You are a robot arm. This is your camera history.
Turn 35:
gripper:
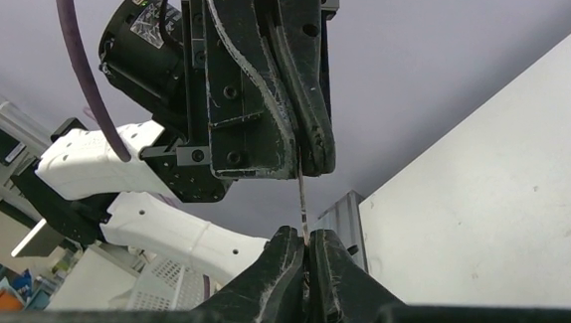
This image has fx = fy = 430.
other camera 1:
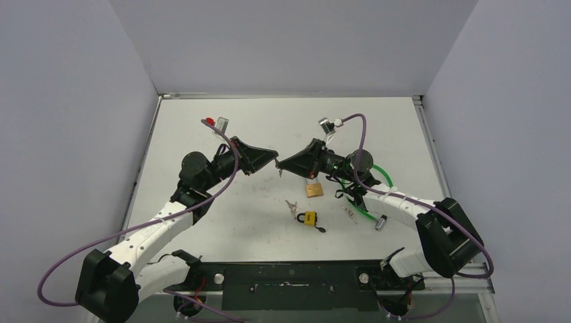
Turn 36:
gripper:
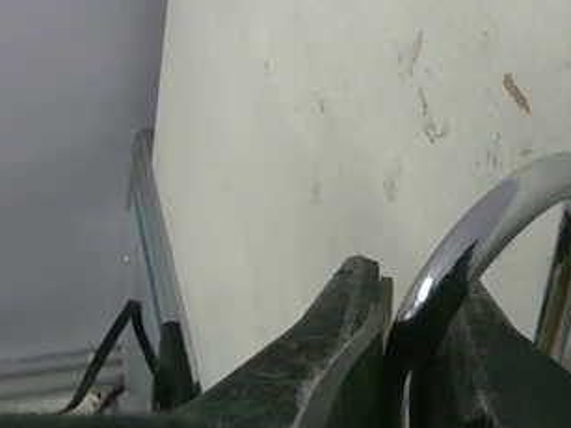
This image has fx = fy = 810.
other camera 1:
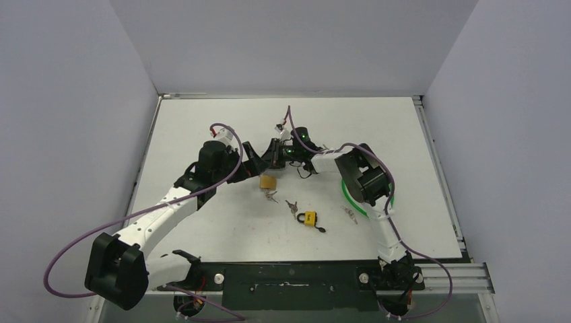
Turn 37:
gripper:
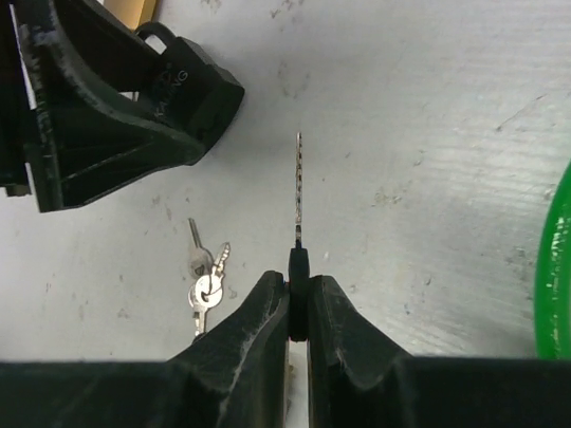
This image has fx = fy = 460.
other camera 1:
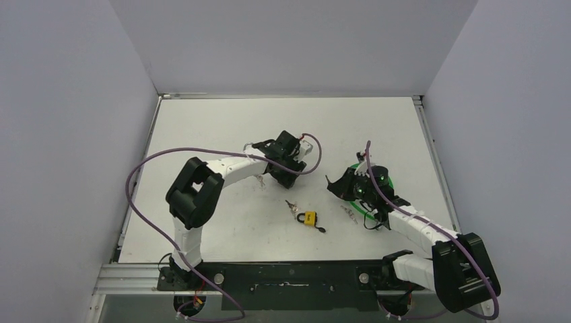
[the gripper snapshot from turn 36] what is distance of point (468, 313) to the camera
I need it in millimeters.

110 millimetres

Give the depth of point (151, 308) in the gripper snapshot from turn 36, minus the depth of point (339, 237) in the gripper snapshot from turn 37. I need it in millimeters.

408 millimetres

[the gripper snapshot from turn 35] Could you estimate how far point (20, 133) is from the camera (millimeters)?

749 millimetres

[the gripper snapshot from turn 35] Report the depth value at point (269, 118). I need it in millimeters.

166 millimetres

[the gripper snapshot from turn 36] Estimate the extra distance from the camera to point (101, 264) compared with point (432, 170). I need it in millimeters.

595 millimetres

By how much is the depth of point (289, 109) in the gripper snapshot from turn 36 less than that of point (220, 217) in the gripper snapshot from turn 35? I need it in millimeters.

519 millimetres

